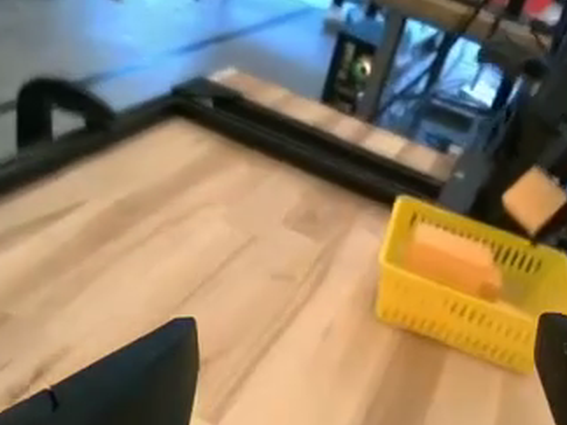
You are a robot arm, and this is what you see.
To get the yellow bin near x=478, y=326 out of the picture by the longest sideways route, do I slide it left or right? left
Which way, right or left, is the correct direction to pan the camera to centre the orange block near x=447, y=257? right
When the gripper slides sideways to push the orange block near x=447, y=257, which side of the gripper leads, left or right, from the camera's view? right
